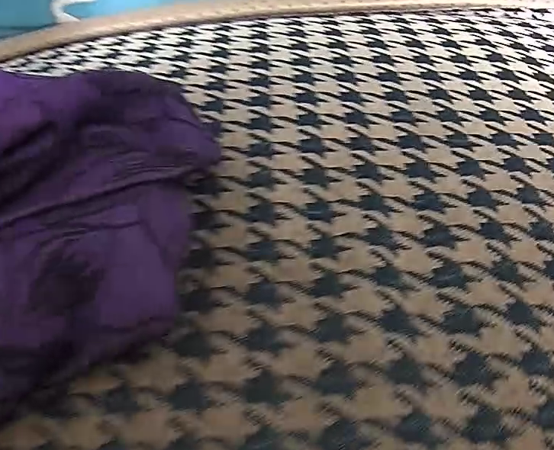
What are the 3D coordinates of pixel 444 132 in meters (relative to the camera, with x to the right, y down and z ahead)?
(0.086, -0.051, 0.285)

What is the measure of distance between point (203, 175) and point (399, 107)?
4.50 inches

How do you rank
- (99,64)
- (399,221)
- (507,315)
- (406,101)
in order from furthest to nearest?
(99,64) > (406,101) > (399,221) > (507,315)

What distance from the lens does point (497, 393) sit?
174 millimetres

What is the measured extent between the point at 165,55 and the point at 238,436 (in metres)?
0.276

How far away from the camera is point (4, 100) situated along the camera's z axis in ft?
0.647

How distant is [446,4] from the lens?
16.00 inches

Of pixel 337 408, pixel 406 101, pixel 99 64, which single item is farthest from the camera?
pixel 99 64

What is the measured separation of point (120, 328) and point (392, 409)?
0.093 metres

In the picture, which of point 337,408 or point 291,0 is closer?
point 337,408

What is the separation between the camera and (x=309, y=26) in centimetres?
38.8

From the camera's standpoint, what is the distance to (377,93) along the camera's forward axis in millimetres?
315

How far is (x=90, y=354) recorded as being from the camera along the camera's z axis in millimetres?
182

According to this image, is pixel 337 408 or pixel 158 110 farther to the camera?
pixel 158 110

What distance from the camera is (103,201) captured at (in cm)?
19.5

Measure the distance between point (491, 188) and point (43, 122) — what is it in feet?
0.629

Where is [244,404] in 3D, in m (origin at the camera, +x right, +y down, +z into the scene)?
(-0.011, 0.058, 0.178)

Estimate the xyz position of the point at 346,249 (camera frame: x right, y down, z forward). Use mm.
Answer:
(28, 9, 228)

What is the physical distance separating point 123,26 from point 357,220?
0.273 metres

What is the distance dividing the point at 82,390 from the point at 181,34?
0.285 m

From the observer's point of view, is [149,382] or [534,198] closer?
[149,382]

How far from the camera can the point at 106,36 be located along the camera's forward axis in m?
0.413

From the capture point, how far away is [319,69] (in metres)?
0.338
